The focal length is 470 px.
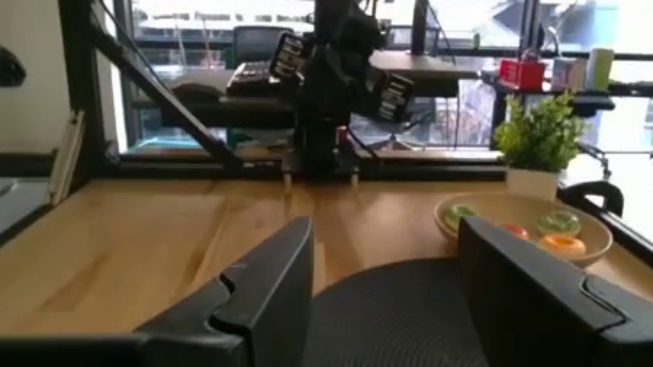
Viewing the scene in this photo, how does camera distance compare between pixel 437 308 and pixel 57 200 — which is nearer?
pixel 437 308

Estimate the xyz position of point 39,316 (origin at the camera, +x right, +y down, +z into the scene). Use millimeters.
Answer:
(-248, 115, 427)

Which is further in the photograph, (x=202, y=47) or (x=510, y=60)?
(x=202, y=47)

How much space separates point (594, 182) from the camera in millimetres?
648

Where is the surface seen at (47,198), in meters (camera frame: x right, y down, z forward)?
(-0.381, 0.019, 0.663)

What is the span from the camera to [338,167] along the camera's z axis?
76.3cm

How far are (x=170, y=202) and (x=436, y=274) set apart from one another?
0.39 meters

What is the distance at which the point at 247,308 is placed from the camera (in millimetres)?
66

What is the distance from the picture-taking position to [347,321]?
425 millimetres

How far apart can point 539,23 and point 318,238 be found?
3304mm

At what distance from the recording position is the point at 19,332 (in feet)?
1.34

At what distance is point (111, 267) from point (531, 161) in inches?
20.57

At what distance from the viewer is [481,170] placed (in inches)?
30.36

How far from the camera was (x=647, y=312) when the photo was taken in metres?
0.06

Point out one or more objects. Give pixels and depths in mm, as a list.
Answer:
- beige plate (591, 251): 504 mm

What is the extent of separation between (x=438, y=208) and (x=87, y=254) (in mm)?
406

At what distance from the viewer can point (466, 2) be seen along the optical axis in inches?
127.81

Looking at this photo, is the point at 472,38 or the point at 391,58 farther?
the point at 472,38
